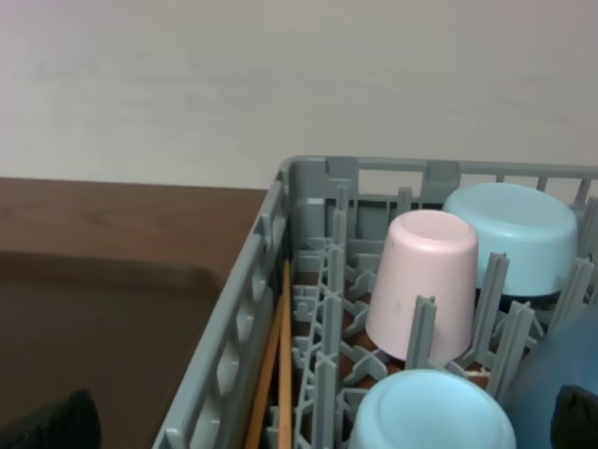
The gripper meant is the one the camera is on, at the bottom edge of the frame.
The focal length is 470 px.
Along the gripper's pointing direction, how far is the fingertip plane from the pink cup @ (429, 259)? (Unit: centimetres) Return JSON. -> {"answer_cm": 18.5}
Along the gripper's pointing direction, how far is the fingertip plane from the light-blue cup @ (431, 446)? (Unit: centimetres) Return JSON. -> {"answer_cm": 4.6}
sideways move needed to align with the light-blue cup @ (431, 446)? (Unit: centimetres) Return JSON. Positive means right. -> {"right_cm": 4.0}
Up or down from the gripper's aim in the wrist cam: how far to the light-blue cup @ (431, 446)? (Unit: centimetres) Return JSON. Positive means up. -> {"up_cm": -5.3}
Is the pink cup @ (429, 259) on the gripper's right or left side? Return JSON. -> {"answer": "right"}
